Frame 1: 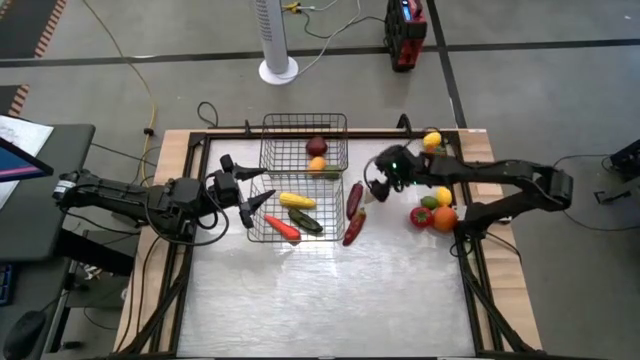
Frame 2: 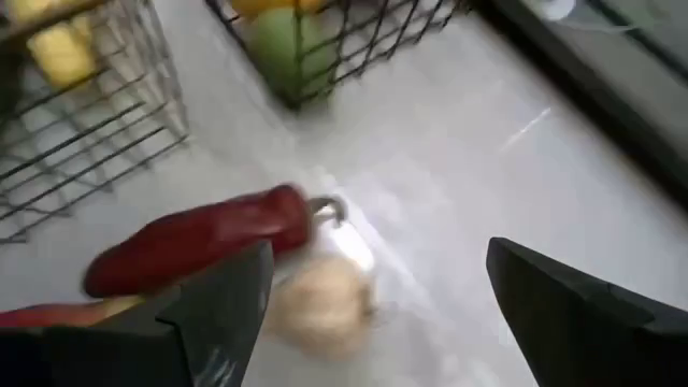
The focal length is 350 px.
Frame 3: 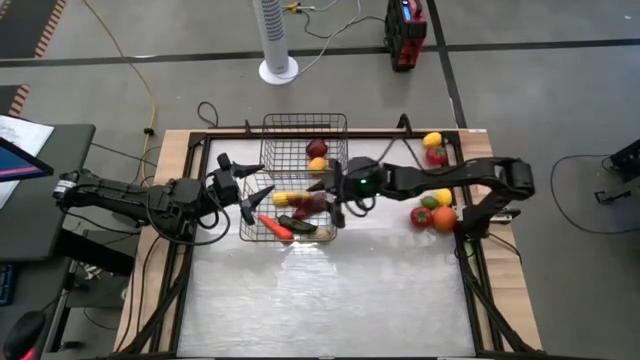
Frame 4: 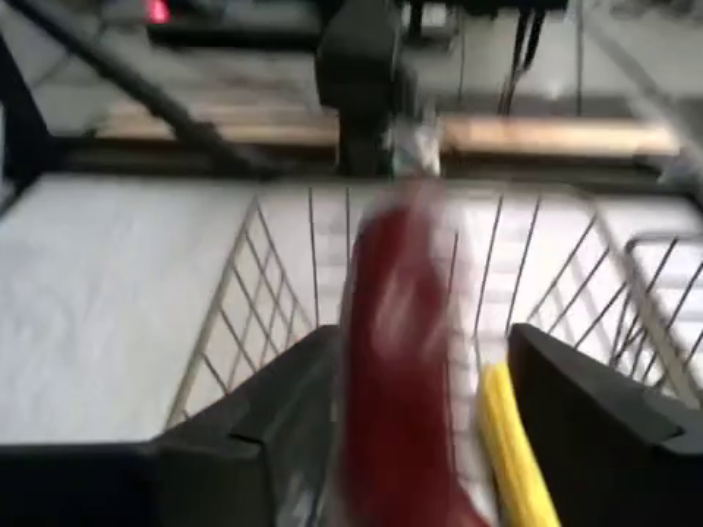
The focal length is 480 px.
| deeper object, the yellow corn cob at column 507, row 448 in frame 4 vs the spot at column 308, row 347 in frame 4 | yellow corn cob at column 507, row 448 in frame 4 |
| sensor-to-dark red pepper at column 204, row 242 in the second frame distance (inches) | 6.8 |
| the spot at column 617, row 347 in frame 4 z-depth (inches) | 14.8 |
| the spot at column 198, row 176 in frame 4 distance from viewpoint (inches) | 23.2 |
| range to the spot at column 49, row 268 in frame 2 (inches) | 7.9 |
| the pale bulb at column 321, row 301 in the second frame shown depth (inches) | 6.2 |
